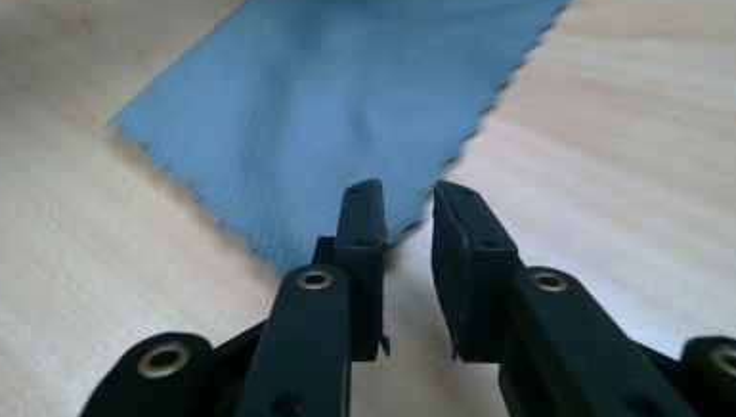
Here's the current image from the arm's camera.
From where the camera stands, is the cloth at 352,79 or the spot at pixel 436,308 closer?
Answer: spot at pixel 436,308
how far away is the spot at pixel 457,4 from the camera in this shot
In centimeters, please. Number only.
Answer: 18.5
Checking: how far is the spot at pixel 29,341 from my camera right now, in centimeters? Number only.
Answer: 12.3
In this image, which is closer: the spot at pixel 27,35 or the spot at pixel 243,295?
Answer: spot at pixel 243,295
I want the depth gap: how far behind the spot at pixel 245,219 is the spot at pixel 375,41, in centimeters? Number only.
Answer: 4.0
